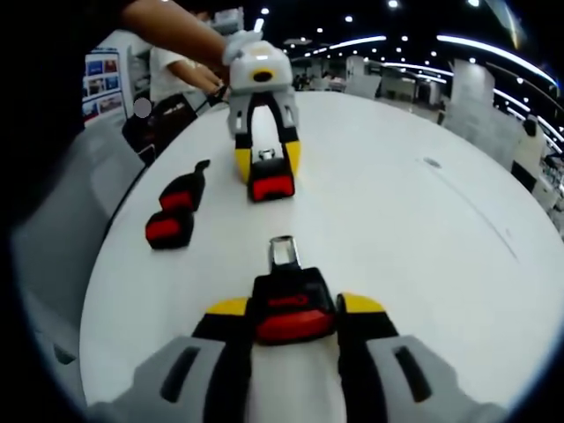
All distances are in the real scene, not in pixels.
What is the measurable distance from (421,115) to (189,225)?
589.0 centimetres

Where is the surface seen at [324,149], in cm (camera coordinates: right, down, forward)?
(6.5, -12.2, 32.3)

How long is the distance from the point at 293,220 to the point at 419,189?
7.51 inches

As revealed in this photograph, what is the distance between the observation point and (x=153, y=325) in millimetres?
103

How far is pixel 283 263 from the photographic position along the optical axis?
0.143 m

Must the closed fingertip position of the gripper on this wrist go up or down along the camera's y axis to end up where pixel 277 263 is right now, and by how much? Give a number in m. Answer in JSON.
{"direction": "up", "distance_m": 0.024}

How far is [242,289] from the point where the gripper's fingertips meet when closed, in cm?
4.1

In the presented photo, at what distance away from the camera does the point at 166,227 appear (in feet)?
0.500

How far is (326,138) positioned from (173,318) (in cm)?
39.7

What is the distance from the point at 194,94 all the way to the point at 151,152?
2.619 feet

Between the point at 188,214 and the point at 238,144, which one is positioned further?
the point at 238,144

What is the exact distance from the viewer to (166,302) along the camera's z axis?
0.121m

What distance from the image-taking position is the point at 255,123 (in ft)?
1.680

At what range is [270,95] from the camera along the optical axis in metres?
0.212

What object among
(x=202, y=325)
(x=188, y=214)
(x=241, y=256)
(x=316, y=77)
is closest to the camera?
(x=202, y=325)

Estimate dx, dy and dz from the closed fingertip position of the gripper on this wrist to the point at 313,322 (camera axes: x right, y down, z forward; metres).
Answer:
(0.009, -0.005, -0.039)

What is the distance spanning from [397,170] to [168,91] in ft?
4.373

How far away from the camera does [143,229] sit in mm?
190

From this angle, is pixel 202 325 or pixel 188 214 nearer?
pixel 202 325

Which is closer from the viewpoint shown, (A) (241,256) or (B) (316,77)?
(A) (241,256)

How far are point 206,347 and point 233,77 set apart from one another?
9.54 inches

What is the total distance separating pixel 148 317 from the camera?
4.23 inches

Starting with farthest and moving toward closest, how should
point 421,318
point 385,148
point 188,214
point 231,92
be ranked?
point 385,148, point 231,92, point 188,214, point 421,318

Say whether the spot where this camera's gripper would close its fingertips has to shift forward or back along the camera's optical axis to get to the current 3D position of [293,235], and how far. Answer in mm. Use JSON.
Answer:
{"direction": "forward", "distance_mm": 47}

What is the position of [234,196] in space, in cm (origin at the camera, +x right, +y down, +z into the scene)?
(-6.8, -2.3, 22.6)

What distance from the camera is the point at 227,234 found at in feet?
0.585

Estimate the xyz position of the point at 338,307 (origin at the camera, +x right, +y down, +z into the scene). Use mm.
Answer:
(29, 54, 97)
